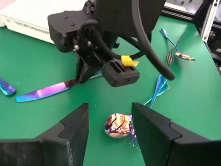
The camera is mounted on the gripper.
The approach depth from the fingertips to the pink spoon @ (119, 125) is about 115mm.
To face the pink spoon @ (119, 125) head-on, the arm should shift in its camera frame down.
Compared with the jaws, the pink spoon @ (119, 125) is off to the right.
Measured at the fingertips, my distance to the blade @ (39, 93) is 213mm.
